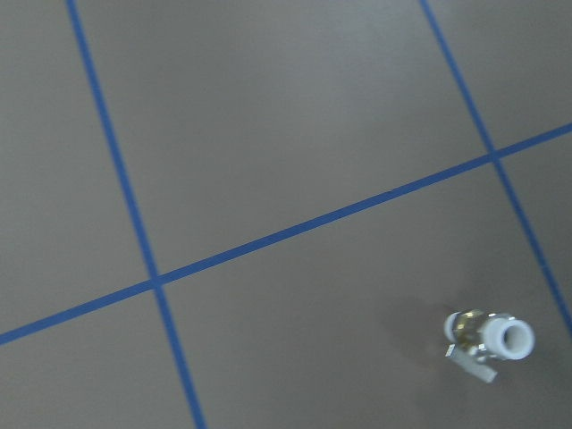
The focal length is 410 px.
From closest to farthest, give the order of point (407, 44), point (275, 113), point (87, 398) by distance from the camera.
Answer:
point (87, 398)
point (275, 113)
point (407, 44)

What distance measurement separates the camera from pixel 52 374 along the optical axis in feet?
1.330

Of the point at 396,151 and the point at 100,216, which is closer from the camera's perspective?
the point at 100,216

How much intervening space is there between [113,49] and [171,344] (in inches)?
13.12

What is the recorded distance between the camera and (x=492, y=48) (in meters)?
0.514

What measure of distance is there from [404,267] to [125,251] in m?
0.299

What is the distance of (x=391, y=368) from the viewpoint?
1.426 ft

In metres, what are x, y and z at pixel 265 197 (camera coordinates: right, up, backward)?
(-0.022, 0.020, -0.455)

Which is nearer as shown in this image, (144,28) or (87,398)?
(87,398)

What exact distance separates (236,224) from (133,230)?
4.23 inches

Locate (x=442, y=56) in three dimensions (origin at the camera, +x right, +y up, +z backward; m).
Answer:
(0.191, 0.195, -0.506)

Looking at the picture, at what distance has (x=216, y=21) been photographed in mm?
488

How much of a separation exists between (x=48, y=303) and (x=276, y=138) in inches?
11.50

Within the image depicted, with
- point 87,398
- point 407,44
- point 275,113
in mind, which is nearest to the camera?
point 87,398

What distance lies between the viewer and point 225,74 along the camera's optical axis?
1.566 ft

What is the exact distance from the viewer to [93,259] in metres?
0.428

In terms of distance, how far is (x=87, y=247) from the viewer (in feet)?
1.409

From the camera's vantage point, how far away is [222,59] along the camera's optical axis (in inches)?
18.91

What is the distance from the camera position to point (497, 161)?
0.488 m

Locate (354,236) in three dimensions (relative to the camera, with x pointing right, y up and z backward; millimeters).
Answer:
(75, -22, -456)

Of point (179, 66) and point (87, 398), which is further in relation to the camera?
point (179, 66)

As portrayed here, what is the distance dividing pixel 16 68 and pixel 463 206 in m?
0.525

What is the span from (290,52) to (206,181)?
184 mm
